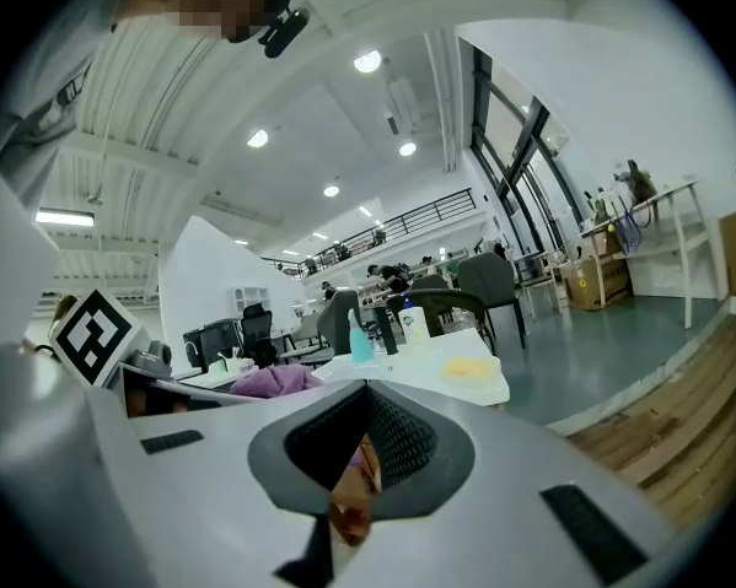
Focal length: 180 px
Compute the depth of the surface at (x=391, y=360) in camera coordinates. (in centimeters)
59.5 cm

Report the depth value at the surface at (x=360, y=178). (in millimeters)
5289 mm

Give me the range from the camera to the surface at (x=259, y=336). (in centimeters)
226.8 cm

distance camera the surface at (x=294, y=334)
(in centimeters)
203.9 cm

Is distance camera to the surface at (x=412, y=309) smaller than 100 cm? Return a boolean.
True

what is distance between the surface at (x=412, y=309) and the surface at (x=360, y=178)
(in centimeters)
597.6 cm

